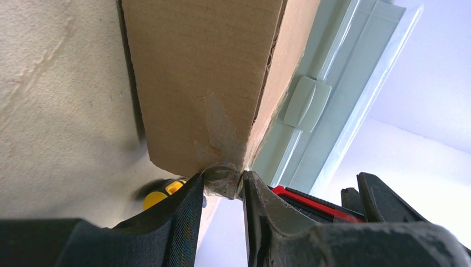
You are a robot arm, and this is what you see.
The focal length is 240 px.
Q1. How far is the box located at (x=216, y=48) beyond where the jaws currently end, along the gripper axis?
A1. 7 mm

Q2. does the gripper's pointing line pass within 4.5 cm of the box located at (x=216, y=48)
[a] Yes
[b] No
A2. b

